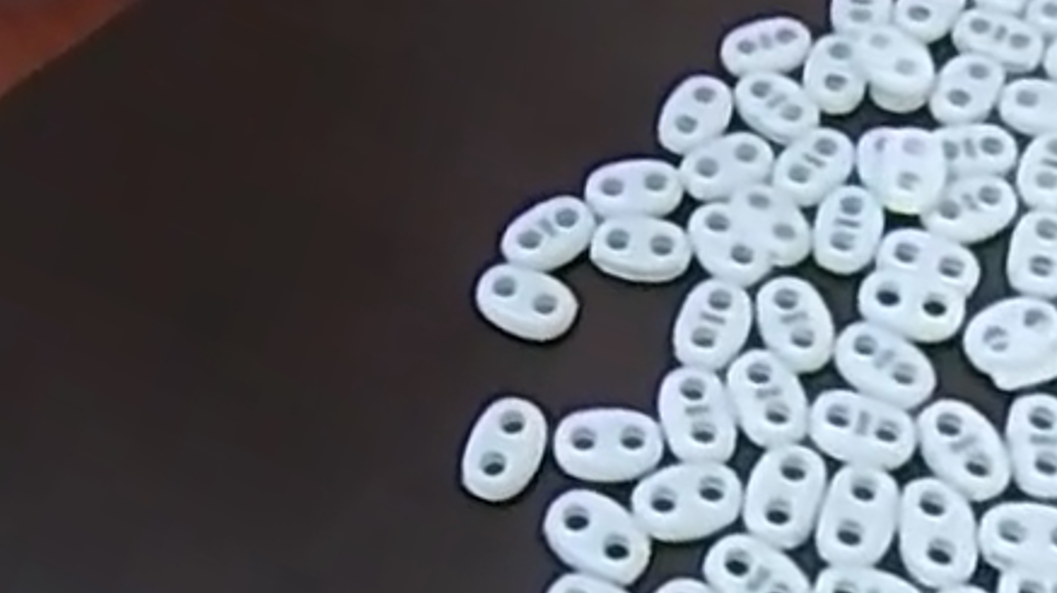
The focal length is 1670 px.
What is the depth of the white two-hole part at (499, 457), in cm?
34.7
